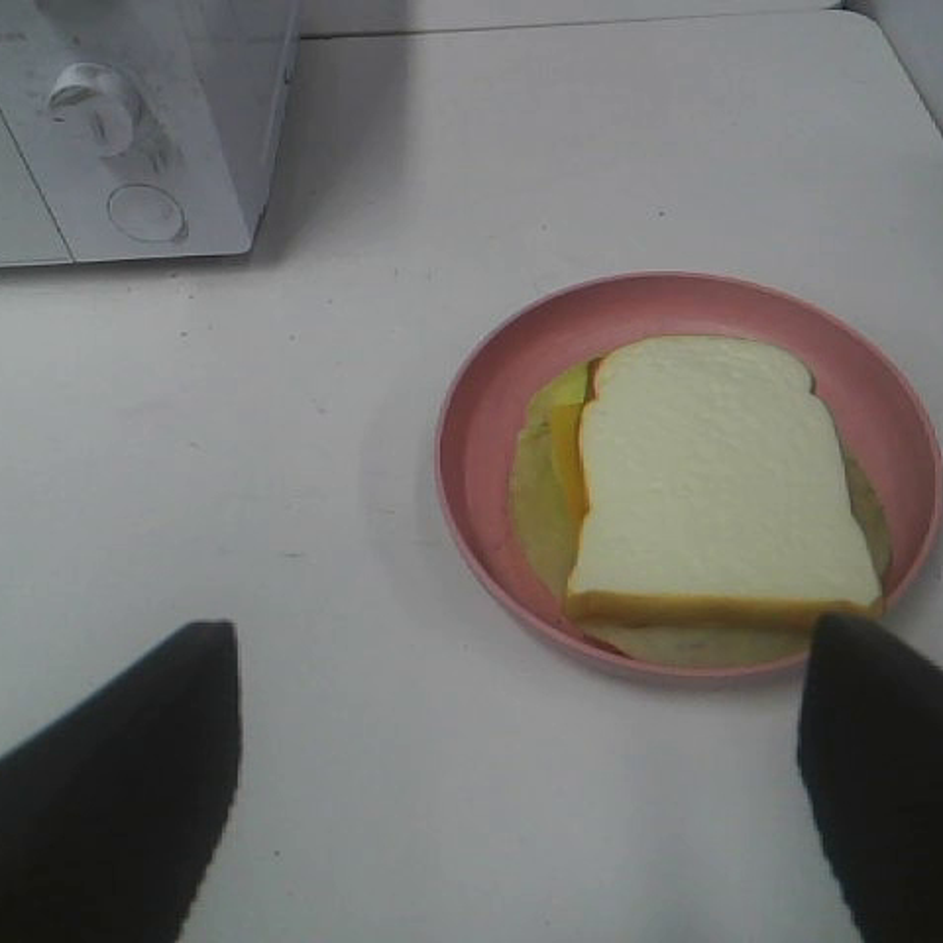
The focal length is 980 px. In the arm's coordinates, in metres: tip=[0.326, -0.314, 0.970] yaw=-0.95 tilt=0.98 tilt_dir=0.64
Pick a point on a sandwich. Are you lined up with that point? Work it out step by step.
Sandwich: pixel (718, 482)
Spot straight below the gripper: below the image
Gap right in the image ≈ 0.075 m
Gap up in the image ≈ 0.154 m
Image right, in the arm's axes = (cos(yaw), sin(yaw)) = (cos(-0.95), sin(-0.95)) = (0.582, -0.813)
Image up, in the arm's axes = (-sin(yaw), cos(yaw)) = (0.813, 0.582)
Move = gap right · image right + gap up · image up = 0.075 · (0.582, -0.813) + 0.154 · (0.813, 0.582) = (0.169, 0.029) m
New position = tip + move = (0.326, -0.314) + (0.169, 0.029) = (0.495, -0.285) m
Length of the move = √(0.169² + 0.029²) = 0.171 m
Lined up (within 0.02 m)? 0.171 ≥ 0.02, so no
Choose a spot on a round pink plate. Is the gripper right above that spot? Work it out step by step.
Round pink plate: pixel (484, 403)
Spot straight below the gripper: below the image
Gap right in the image ≈ -0.017 m
Gap up in the image ≈ 0.224 m
Image right, in the arm's axes = (cos(yaw), sin(yaw)) = (cos(-0.95), sin(-0.95)) = (0.582, -0.813)
Image up, in the arm's axes = (-sin(yaw), cos(yaw)) = (0.813, 0.582)
Move = gap right · image right + gap up · image up = -0.017 · (0.582, -0.813) + 0.224 · (0.813, 0.582) = (0.172, 0.144) m
New position = tip + move = (0.326, -0.314) + (0.172, 0.144) = (0.498, -0.170) m
Length of the move = √(0.172² + 0.144²) = 0.224 m
Lined up (within 0.02 m)? 0.224 ≥ 0.02, so no
